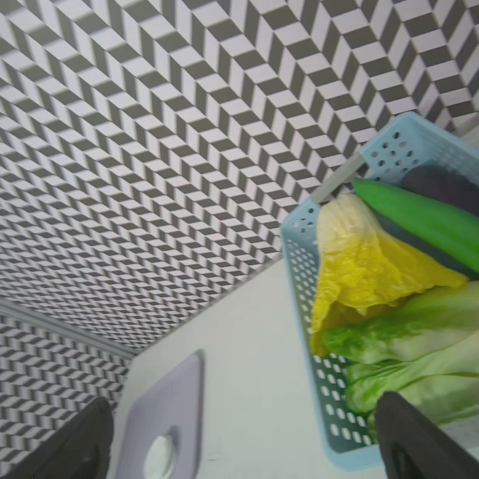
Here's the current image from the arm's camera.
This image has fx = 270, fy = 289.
- what's the side-to-side gap from the fingers to the green cucumber-shaped vegetable
Use cm. Return JSON. Count right as positive.
- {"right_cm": 17.3}
- If the hand keeps moving straight where it points, how far until the fingertips are level with the green cucumber-shaped vegetable (cm)? Return JSON.
- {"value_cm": 11.1}
- How far up or down in the gripper frame must the TCP shift to be aligned with the green cucumber-shaped vegetable (cm)? Return JSON. Count down as positive.
- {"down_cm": -0.5}
